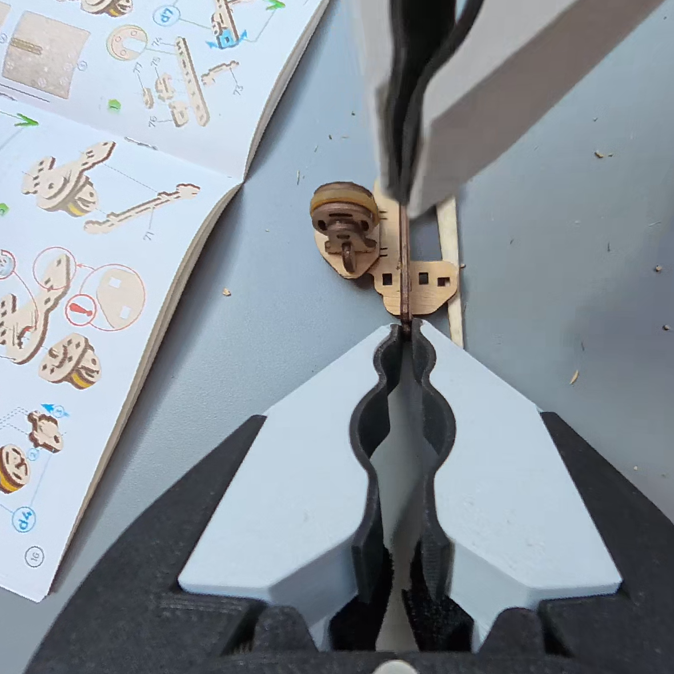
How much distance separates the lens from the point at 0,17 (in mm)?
204

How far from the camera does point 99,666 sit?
59 millimetres

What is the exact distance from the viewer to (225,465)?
0.09 m

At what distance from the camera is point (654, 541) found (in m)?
0.06

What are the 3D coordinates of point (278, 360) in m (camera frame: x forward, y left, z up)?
(0.161, 0.017, -0.009)

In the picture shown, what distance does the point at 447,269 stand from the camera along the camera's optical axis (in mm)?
152

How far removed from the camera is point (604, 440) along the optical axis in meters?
0.14

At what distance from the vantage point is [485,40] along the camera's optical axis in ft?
0.20

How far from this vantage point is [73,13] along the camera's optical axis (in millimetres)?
199

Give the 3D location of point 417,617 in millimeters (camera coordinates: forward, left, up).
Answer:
(134, -26, -88)

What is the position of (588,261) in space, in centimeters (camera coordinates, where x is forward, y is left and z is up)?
(15.1, -9.0, 2.6)

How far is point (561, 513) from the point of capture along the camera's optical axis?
67 millimetres
